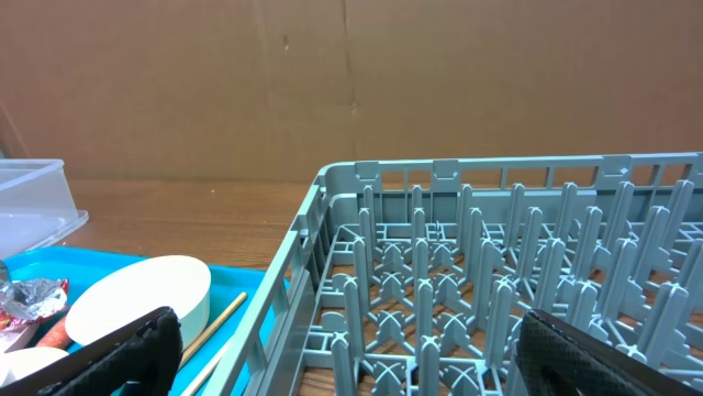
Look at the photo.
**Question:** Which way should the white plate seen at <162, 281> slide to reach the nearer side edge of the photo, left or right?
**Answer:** left

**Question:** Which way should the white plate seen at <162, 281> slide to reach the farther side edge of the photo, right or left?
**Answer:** right

